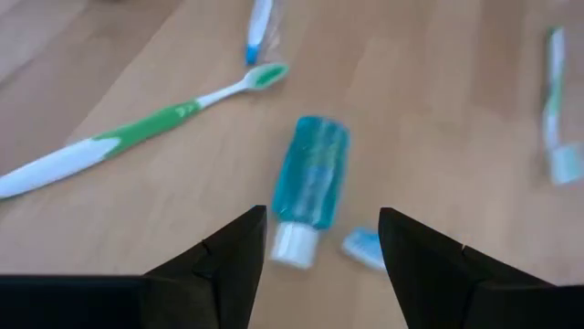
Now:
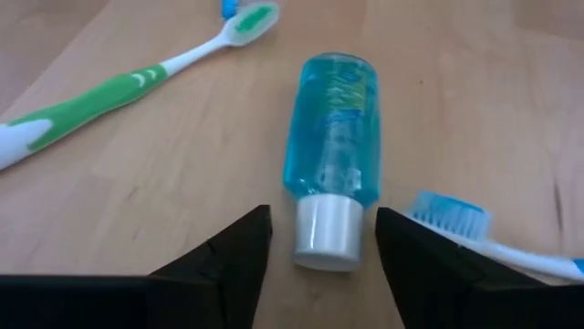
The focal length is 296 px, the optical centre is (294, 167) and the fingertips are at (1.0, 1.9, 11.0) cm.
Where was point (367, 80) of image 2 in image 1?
[340, 143]
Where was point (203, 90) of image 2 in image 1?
[226, 121]
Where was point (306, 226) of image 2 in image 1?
[283, 241]
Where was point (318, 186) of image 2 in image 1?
[293, 216]
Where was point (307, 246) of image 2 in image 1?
[281, 254]
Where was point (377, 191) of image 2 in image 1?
[329, 224]
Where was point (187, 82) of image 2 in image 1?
[214, 115]
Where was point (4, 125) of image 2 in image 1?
[89, 140]
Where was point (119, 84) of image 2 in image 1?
[167, 115]
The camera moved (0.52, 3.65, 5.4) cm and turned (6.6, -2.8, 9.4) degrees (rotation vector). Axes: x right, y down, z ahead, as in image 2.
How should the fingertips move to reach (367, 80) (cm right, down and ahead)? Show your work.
In image 1: (340, 143)
Lens distortion: small
With the camera's turn undone = (340, 143) rotated by (-6.6, 2.8, -9.4) degrees = (353, 169)
Parallax in y = 169 - 80 = 89 px
Pixels from centre = 169 - 167 = 2 px
Depth = (focal length * move down - pixels from centre * move ahead) / parallax = (296 * 3.65 - 2 * 5.4) / 89 = (1080.4 - 10.8) / 89 = 1069.6 / 89 = 12.0 cm
Right of the camera = (x - centre x) * depth / focal length = (367 - 294) * 12.0 / 296 = 3.0 cm
Down from the camera = (y - centre y) * depth / focal length = (80 - 167) * 12.0 / 296 = -3.5 cm
Offset = (right, down, depth) - fingertips = (3.0, -3.5, 12.0) - (1.0, 1.9, 11.0) = (2.0, -5.4, 1.0) cm
Is that point where the fingertips would close? no
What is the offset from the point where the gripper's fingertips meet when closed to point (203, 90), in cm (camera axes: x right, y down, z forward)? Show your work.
In image 1: (226, 121)
Lens distortion: small
With the camera's turn undone = (226, 121) rotated by (-6.6, 2.8, -9.4) degrees = (238, 166)
Parallax in y = 166 - 90 = 76 px
Pixels from centre = 166 - 167 = -1 px
Depth = (focal length * move down - pixels from centre * move ahead) / parallax = (296 * 3.65 - (-1) * 5.4) / 76 = (1080.4 - (-5.4)) / 76 = 1085.8 / 76 = 14.3 cm
Right of the camera = (x - centre x) * depth / focal length = (203 - 294) * 14.3 / 296 = -4.4 cm
Down from the camera = (y - centre y) * depth / focal length = (90 - 167) * 14.3 / 296 = -3.7 cm
Offset = (right, down, depth) - fingertips = (-4.4, -3.7, 14.3) - (1.0, 1.9, 11.0) = (-5.4, -5.6, 3.3) cm
Is that point where the fingertips would close? no
